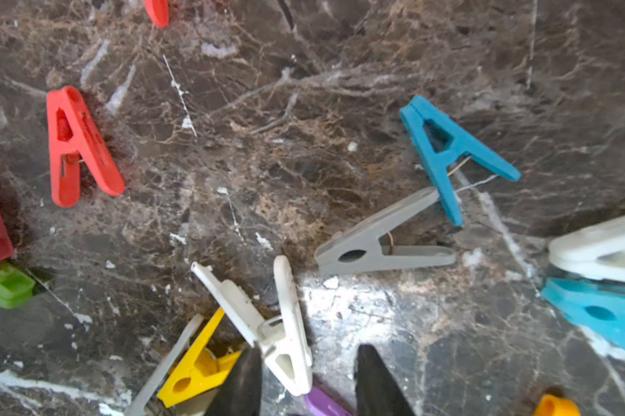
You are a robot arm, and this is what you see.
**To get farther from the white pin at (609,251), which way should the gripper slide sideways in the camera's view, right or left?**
left

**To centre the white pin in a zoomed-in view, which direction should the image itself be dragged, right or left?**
left

